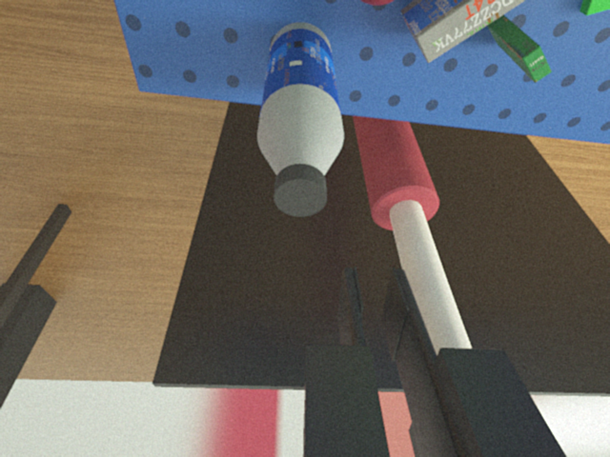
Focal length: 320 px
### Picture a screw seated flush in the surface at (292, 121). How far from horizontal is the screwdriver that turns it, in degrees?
23

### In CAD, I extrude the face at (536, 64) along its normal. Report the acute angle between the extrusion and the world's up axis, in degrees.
0

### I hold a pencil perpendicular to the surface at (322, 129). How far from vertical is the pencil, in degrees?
67

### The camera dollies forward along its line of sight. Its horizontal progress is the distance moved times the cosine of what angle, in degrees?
40

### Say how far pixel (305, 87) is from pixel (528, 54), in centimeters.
16.5

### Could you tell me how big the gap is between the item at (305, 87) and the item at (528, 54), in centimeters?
13.4

